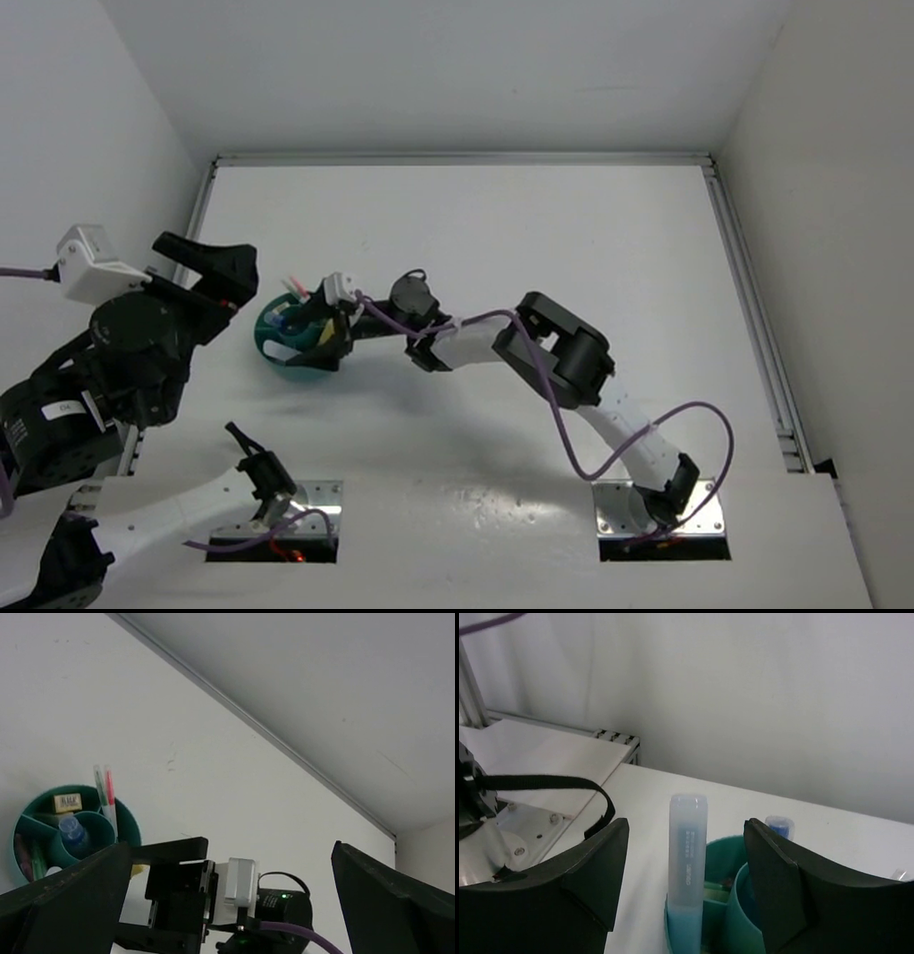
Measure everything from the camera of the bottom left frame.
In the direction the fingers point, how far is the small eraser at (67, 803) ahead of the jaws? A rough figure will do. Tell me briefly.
21 centimetres more.
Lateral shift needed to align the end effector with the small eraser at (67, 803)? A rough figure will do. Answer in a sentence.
It's 22 centimetres left.
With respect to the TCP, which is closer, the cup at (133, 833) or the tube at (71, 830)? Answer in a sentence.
That would be the tube.
